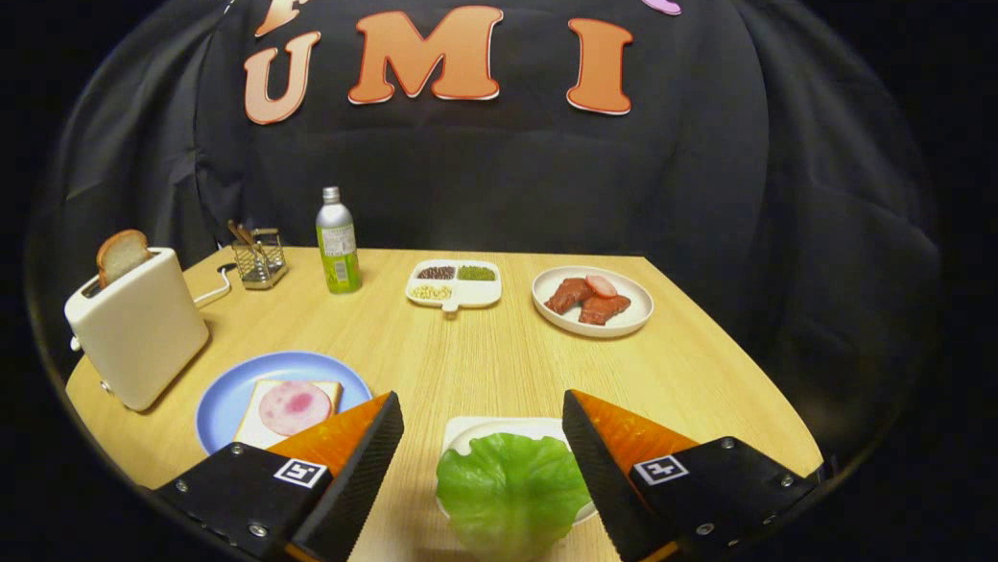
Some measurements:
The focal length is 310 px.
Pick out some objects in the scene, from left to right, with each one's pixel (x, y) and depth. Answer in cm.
1. white bread slice: [251, 430]; 19.0 cm
2. metal wire basket: [261, 265]; 48.3 cm
3. pink ham slice: [289, 408]; 22.8 cm
4. green bottle: [334, 222]; 44.8 cm
5. white divided plate: [459, 432]; 25.3 cm
6. white divided plate: [464, 294]; 50.1 cm
7. brown meat piece: [572, 291]; 48.1 cm
8. brown meat piece: [596, 310]; 44.3 cm
9. white divided plate: [641, 308]; 45.8 cm

